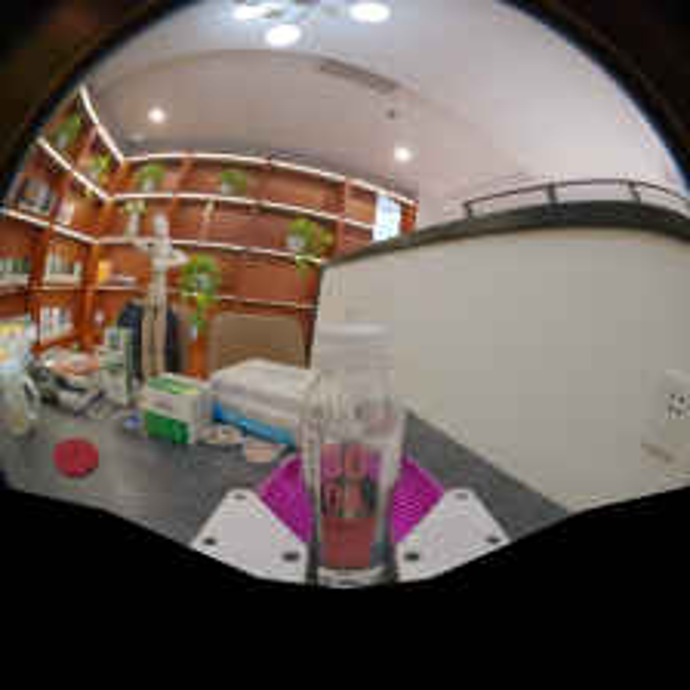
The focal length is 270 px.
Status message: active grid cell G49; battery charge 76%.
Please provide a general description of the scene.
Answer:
The photograph shows an indoor room with a dark table holding boxes, books and a wooden mannequin figure, with a transparent bottle close to the camera. Behind the table stand illuminated wooden shelves containing books and green plants. A pale partition with a dark top edge occupies the right side.
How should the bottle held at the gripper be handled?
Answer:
It should be held upright with a gentle but secure grip so that it is neither crushed nor dropped.
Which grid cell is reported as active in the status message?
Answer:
The active grid cell is reported as G49.
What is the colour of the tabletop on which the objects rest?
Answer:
Dark grey.
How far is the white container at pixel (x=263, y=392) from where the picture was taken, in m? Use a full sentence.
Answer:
The white container at pixel (x=263, y=392) has a depth from the camera of 0.378 metres.
